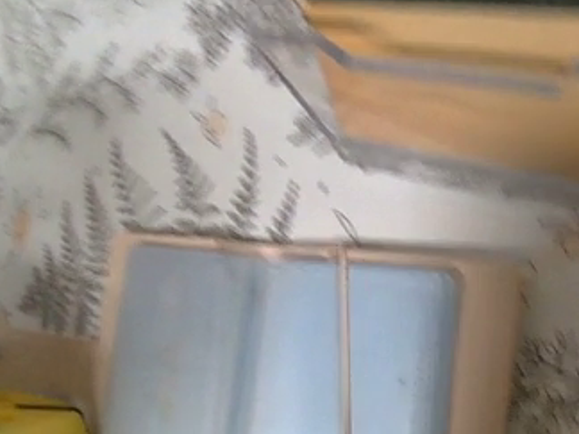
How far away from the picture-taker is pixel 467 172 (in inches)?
6.68

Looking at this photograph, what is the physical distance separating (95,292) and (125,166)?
0.05 metres

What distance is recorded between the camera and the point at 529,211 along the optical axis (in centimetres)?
15.8

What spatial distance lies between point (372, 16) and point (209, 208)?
3.86 inches

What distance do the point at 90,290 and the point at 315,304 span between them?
121 millimetres

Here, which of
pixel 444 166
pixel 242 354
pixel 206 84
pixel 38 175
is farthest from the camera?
pixel 38 175

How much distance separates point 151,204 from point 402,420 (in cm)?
13.2

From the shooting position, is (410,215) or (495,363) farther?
(410,215)

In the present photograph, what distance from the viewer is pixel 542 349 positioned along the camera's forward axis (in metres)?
0.15

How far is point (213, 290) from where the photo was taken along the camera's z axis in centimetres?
21.2

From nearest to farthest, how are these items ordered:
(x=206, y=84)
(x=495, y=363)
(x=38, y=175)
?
(x=495, y=363), (x=206, y=84), (x=38, y=175)

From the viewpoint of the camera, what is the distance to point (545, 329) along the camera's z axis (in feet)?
0.49

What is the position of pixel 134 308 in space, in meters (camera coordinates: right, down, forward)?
(-0.052, 0.031, 0.240)

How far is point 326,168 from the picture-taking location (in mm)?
202

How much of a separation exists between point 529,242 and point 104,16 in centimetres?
20.7

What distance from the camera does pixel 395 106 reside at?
164 millimetres

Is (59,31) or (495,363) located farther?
(59,31)

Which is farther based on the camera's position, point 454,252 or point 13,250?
point 13,250

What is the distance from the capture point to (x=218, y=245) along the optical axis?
0.22 metres

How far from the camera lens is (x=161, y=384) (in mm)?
223

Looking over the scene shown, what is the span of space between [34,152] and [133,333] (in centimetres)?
11.7

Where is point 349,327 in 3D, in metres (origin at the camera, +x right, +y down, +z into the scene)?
(0.015, 0.028, 0.173)

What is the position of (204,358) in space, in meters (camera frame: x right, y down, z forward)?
(-0.025, 0.043, 0.210)
